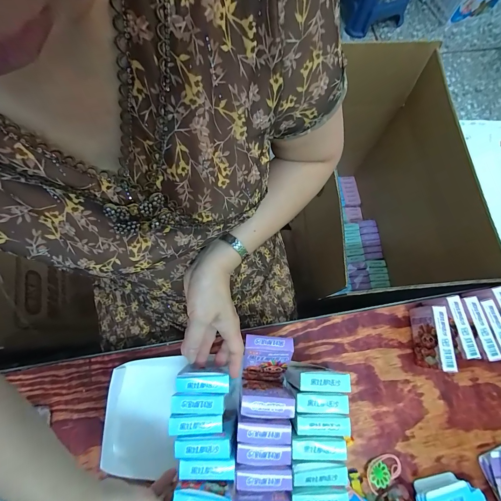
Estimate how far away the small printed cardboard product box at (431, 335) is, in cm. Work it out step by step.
Opposite edges: (433, 305), (444, 372)
Real span ≈ 10.6 cm
Apparent span = √((444 - 433)² + (372 - 305)²) = 68 px
Focal length ≈ 270 px
Distance = focal length · real span / apparent span = 270 · 10.6 / 68 = 42.1 cm
